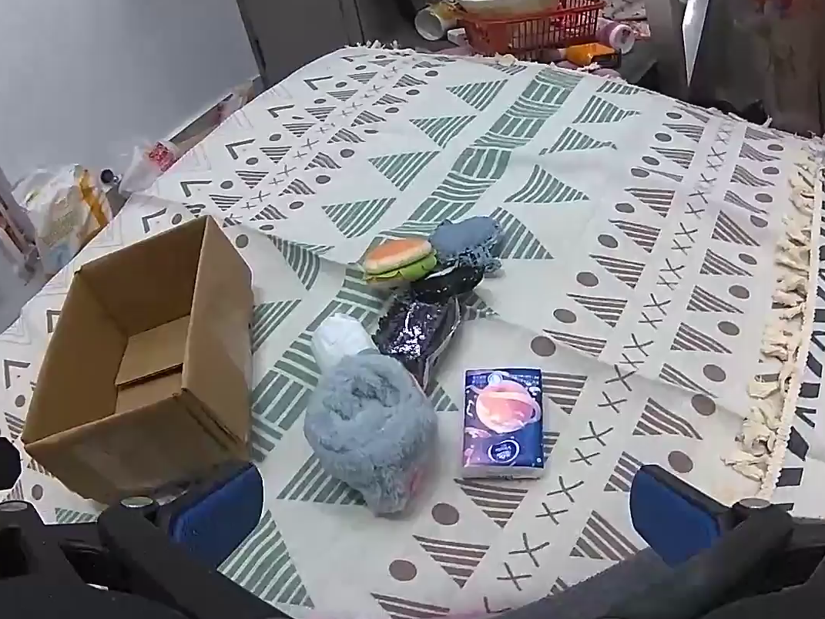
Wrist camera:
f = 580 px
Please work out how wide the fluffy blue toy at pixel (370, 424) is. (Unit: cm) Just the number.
8.0
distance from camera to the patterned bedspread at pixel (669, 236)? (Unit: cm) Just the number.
47.3
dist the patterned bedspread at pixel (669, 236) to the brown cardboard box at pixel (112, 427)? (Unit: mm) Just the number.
459
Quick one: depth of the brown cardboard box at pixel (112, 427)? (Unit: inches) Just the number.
12.6
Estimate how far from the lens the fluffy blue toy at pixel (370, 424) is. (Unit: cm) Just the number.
32.8
